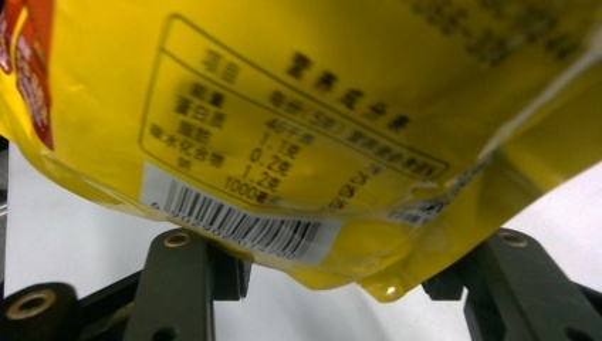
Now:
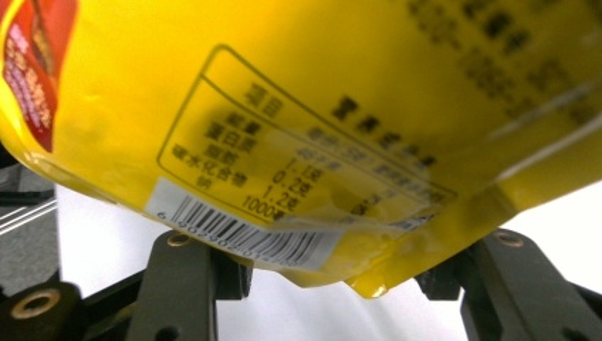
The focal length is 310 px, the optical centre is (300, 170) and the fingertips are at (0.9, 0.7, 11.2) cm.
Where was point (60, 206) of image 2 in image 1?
[10, 214]
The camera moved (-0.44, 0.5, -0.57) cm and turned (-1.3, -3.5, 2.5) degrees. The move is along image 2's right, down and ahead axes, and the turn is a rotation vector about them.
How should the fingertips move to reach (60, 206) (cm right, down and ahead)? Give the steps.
In image 1: (10, 214)
Lens distortion: small
With the camera's turn undone = (10, 214) rotated by (1.3, 3.5, -2.5) degrees = (46, 216)
Disparity in x = 46 - 60 = -14 px
Pixels from centre = 46 - 300 = -254 px
Depth = (focal length * move right - pixels from centre * move ahead) / disparity = (310 * (-0.44) - (-254) * (-0.57)) / (-14) = (-136.4 - 144.78) / (-14) = -281.18 / (-14) = 20.1 cm
Right of the camera ~ -15.8 cm
Down from the camera ~ 2.4 cm
Offset = (right, down, depth) - fingertips = (-15.8, 2.4, 20.1) - (0.9, 0.7, 11.2) = (-16.7, 1.7, 8.9) cm
Would closing now pinch that exact spot? no
